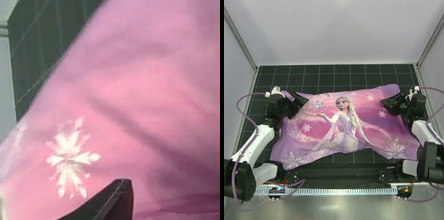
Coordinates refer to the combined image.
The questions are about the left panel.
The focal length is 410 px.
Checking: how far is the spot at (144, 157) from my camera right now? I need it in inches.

6.6 inches

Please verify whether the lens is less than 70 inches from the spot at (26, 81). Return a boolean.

True

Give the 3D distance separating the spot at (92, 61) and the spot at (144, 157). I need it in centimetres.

5.5 centimetres

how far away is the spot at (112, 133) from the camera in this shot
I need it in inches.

7.0 inches

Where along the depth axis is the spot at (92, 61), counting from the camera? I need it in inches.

7.7 inches

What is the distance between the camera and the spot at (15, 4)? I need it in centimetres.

93.2 centimetres

